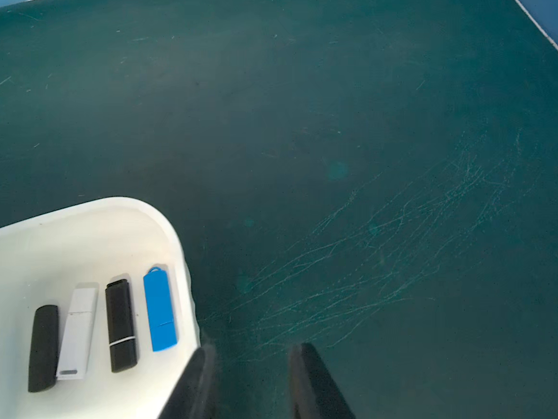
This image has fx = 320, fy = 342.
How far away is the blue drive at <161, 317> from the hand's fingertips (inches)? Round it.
approximately 6 inches
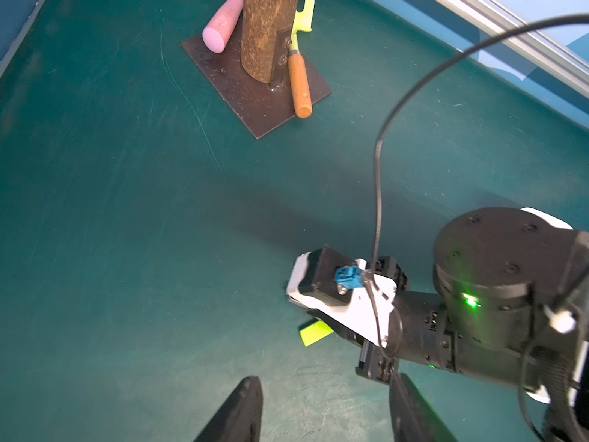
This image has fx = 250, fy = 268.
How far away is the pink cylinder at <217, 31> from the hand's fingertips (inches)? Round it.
approximately 14 inches
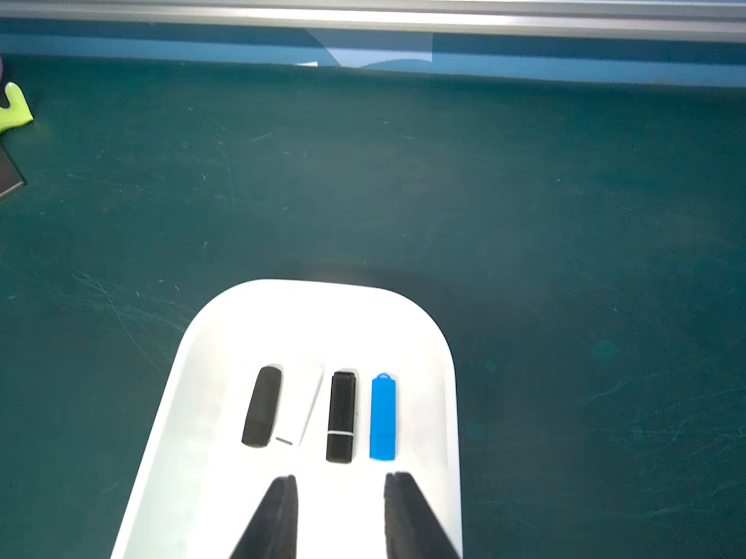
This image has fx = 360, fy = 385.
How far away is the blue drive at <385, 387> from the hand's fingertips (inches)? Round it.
approximately 7 inches
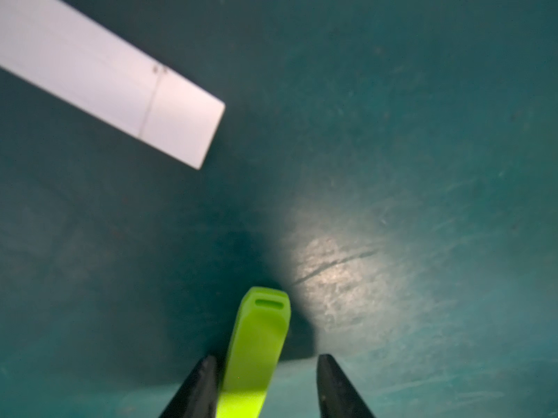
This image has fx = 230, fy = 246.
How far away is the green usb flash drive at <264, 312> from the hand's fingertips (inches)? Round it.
approximately 1 inch
